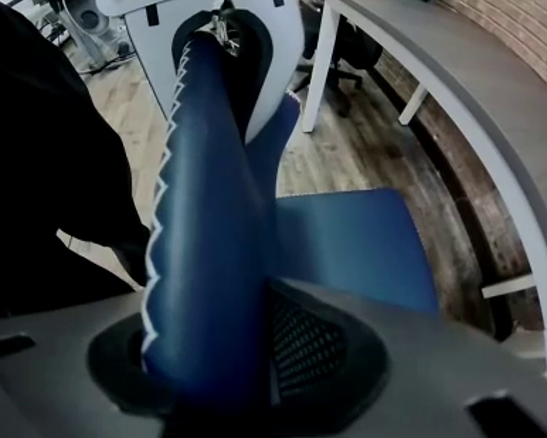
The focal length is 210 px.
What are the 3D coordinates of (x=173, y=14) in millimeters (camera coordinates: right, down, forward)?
(-49, -104, 71)

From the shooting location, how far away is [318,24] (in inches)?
32.61

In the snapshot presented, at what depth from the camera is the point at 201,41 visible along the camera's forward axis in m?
0.096

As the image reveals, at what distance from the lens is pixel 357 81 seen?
4.175ft

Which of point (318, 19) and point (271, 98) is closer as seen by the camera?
point (271, 98)

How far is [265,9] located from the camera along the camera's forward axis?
0.271ft

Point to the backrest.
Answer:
(210, 237)

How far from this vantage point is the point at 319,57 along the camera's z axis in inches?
28.19

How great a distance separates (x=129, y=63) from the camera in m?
1.308

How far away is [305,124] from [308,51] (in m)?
0.466

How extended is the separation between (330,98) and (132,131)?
127.4 centimetres

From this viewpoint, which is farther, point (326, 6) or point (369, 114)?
point (369, 114)

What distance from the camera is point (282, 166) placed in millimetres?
1022

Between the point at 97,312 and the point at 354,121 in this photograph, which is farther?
the point at 354,121

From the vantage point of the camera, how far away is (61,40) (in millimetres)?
1315

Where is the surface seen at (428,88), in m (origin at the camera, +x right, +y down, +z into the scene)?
(0.313, -0.233, 0.325)

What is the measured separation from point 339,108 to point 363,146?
285 mm

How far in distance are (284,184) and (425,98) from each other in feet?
3.265
